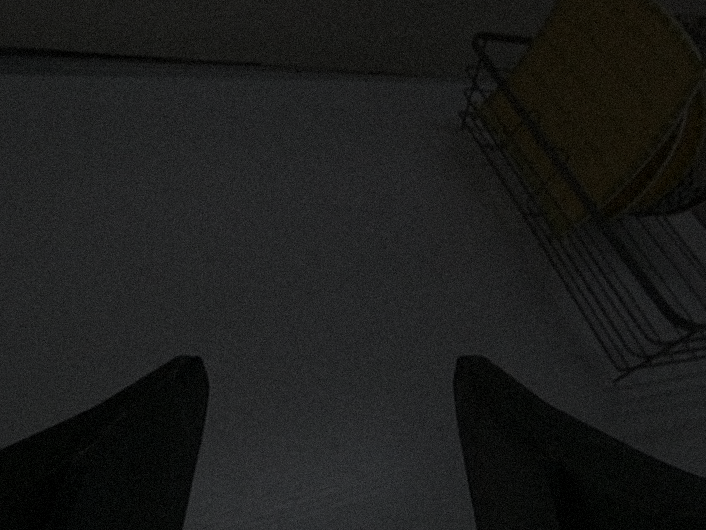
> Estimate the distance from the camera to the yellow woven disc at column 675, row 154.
0.646 metres
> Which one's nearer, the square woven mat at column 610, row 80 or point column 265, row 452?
point column 265, row 452
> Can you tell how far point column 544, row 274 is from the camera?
0.652 metres
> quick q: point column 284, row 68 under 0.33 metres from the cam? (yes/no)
no
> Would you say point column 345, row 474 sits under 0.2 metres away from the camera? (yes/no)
no
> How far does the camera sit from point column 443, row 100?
0.818 metres
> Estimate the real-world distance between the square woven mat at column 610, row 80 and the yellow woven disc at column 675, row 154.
0.104 metres
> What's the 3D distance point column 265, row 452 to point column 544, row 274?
0.353 metres
